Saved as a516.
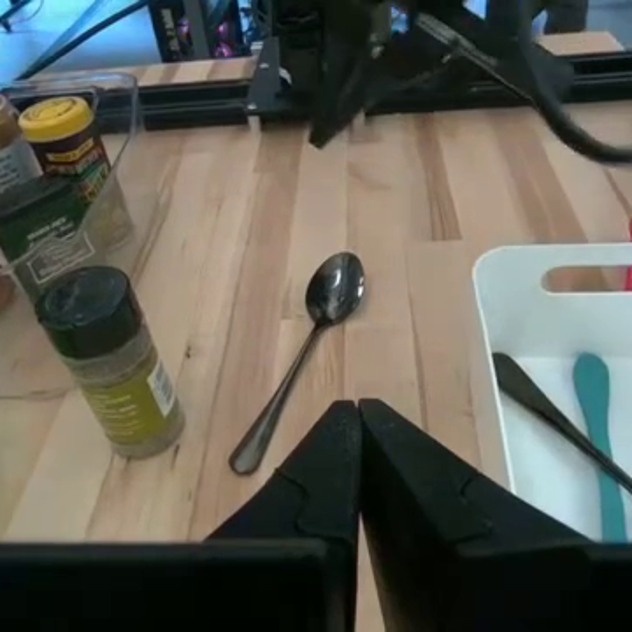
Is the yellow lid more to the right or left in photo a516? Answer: left
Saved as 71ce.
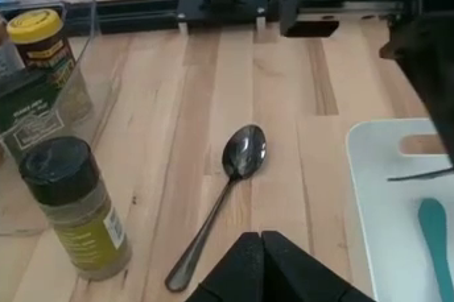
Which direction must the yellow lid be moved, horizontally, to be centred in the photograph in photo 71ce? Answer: right
